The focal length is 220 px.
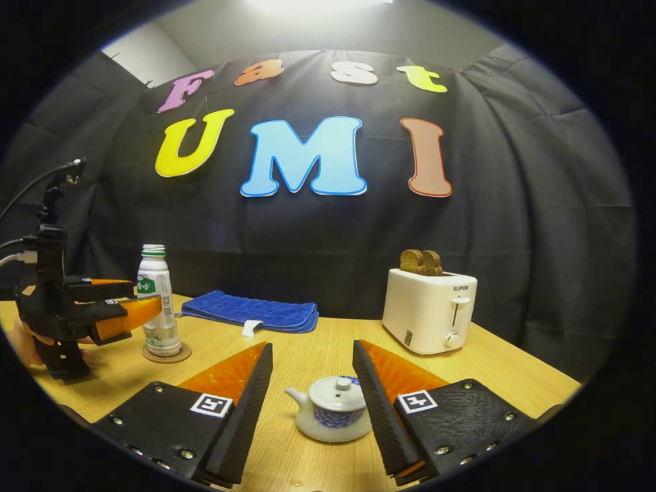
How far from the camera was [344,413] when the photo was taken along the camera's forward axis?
122 millimetres

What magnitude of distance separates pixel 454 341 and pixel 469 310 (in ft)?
0.225

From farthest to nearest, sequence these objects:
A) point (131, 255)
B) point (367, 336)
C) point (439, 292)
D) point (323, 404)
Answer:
point (131, 255) → point (367, 336) → point (439, 292) → point (323, 404)

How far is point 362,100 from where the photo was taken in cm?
59.3

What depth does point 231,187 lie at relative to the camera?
0.582 meters

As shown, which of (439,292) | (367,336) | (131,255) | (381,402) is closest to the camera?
(381,402)

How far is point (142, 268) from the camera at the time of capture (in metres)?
0.222

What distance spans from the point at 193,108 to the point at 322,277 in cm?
94.2

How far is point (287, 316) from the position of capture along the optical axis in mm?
500

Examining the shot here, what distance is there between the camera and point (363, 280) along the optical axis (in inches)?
23.21

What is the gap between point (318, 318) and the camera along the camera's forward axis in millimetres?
586

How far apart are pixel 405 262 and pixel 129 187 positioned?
0.989 m

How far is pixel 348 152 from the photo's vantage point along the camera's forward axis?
0.577m

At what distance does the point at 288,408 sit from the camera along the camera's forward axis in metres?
0.184

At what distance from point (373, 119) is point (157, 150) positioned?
31.41 inches

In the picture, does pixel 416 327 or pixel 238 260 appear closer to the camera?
pixel 416 327

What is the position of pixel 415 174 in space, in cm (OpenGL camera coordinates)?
(26.6, 24.0, -57.5)

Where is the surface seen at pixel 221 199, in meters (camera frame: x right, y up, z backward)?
(-0.317, 0.162, -0.583)

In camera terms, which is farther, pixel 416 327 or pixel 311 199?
pixel 311 199

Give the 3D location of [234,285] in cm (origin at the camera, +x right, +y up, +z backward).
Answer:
(-28.6, -13.9, -60.8)

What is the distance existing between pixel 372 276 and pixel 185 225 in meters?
0.609

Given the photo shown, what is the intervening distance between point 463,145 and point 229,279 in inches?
37.07

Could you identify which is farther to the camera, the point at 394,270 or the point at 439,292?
the point at 394,270
